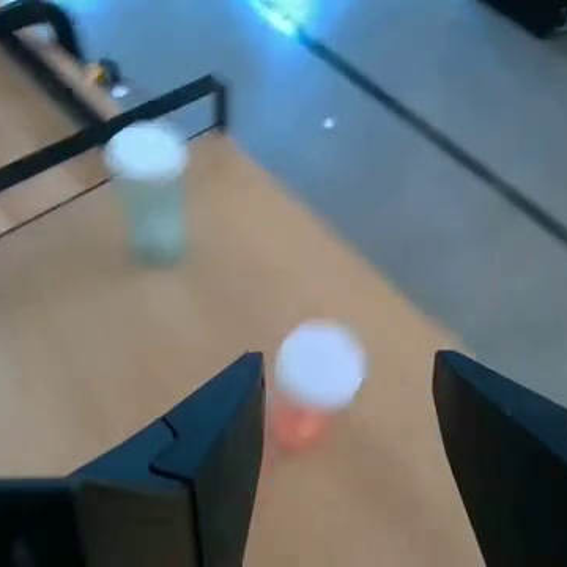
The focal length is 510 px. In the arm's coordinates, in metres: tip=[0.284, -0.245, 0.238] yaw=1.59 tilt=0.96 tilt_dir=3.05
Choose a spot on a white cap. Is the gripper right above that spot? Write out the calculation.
White cap: pixel (322, 356)
Going straight down, the gripper lands at: (296, 483)
Offset right in the image ≈ -0.002 m
Offset up in the image ≈ 0.022 m
Image right, in the arm's axes = (cos(yaw), sin(yaw)) = (cos(1.59), sin(1.59)) = (-0.019, 1.000)
Image up, in the arm's axes = (-sin(yaw), cos(yaw)) = (-1.000, -0.019)
Move = offset right × image right + offset up × image up = -0.002 × (-0.019, 1.000) + 0.022 × (-1.000, -0.019) = (-0.022, -0.002) m
Target = tip + move = (0.284, -0.245) + (-0.022, -0.002) = (0.262, -0.247) m
Distance to move = √((-0.022)² + (-0.002)²) = 0.022 m
Lined up (within 0.02 m)? 0.022 ≥ 0.02, so no
